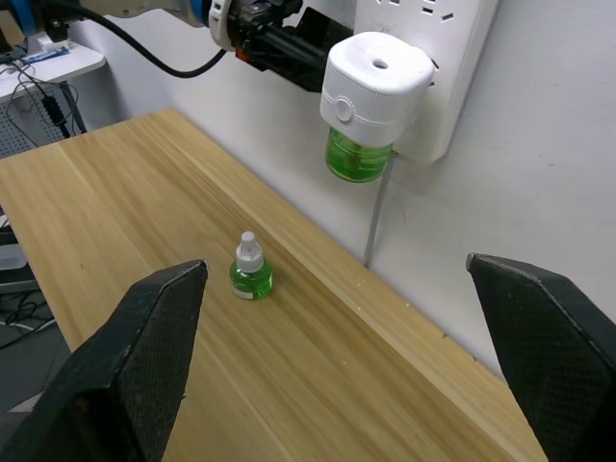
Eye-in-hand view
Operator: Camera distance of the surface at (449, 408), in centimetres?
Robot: 33.1 centimetres.
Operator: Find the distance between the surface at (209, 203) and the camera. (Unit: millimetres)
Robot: Around 499 millimetres.
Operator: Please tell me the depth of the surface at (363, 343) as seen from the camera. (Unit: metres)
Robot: Close to 0.371 metres.
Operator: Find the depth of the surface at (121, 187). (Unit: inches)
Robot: 20.5 inches or so.
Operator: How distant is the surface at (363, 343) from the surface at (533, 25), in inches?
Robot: Close to 11.4 inches.
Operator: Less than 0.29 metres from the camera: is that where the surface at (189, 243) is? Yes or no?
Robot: No
